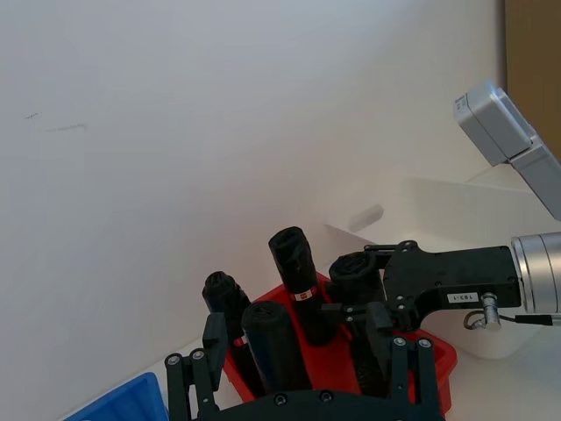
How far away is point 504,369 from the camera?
1.151ft

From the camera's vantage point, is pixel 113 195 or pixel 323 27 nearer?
pixel 113 195

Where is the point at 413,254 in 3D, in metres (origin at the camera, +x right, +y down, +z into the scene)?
(0.113, 0.042, 0.297)

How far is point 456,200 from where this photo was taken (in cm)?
53.1

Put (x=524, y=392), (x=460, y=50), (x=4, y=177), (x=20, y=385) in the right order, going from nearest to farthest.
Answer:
(x=524, y=392), (x=4, y=177), (x=20, y=385), (x=460, y=50)

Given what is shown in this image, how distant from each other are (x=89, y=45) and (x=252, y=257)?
0.365 metres

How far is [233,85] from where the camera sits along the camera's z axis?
497mm

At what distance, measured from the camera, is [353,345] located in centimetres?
33.4

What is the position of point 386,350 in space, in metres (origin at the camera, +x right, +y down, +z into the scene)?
(0.048, 0.067, 0.159)

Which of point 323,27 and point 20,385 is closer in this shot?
point 20,385

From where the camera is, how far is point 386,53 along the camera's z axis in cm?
61.5

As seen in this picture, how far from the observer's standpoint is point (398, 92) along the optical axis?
0.644 metres

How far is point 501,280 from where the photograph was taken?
0.780 ft

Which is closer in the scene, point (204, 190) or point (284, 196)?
point (204, 190)

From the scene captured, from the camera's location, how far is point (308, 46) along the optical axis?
1.777 feet

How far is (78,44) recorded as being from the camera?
1.319 ft

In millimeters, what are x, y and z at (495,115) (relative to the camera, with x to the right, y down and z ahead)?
(124, -52, 199)

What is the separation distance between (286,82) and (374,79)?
0.180 m

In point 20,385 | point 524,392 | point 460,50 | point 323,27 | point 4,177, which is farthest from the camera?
point 460,50

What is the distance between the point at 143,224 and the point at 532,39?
0.813 meters

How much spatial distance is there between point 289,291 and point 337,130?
0.306m

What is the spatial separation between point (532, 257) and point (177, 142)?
41.4cm

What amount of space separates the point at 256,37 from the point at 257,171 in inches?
7.69
